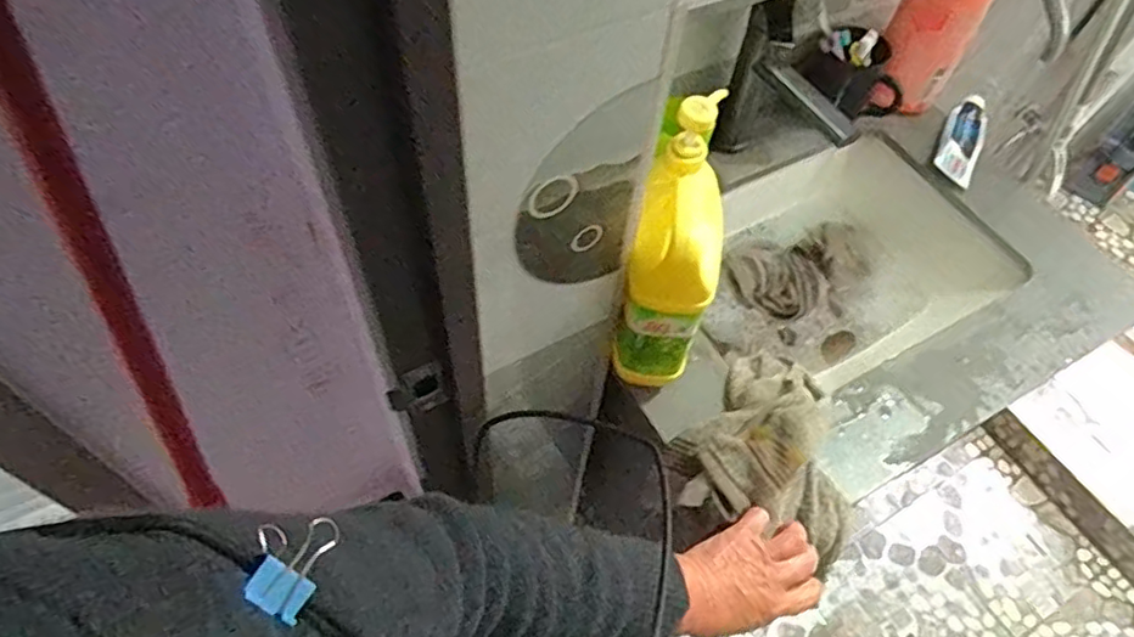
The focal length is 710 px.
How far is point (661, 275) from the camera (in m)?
0.588
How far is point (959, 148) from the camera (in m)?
0.915
